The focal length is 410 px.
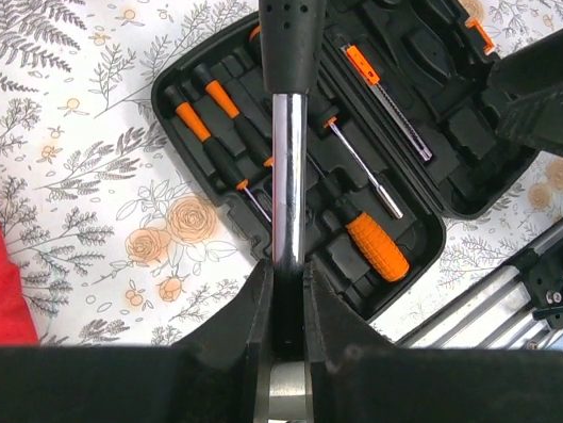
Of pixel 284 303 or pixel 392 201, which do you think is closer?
pixel 284 303

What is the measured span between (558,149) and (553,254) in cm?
32.1

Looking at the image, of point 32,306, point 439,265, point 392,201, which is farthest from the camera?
point 439,265

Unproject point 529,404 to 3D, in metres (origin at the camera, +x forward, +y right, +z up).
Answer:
(0.031, 0.019, -0.015)

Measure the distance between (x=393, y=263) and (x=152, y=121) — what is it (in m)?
0.226

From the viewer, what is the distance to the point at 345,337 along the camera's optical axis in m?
0.082

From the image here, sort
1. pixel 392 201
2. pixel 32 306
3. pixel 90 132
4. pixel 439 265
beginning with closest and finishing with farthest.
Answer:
pixel 32 306
pixel 90 132
pixel 392 201
pixel 439 265

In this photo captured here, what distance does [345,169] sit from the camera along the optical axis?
345mm

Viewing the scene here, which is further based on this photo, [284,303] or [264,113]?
[264,113]

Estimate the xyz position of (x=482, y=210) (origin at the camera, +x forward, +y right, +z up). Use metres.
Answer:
(0.362, 0.180, 0.001)

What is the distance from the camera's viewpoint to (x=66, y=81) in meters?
0.325

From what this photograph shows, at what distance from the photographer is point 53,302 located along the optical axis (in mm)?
303

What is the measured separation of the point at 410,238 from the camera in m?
0.371

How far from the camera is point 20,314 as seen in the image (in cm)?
28.8

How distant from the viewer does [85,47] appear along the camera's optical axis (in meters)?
0.332

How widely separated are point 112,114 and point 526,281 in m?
0.410

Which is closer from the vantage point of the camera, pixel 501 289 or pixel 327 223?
pixel 327 223

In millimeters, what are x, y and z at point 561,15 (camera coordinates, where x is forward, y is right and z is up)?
(463, 323, 226)

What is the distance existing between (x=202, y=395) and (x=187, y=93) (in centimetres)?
30.3

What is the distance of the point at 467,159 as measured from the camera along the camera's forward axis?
38.2 cm

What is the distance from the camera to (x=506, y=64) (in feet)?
0.667

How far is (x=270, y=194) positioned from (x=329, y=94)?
100 millimetres

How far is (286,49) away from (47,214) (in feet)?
0.879
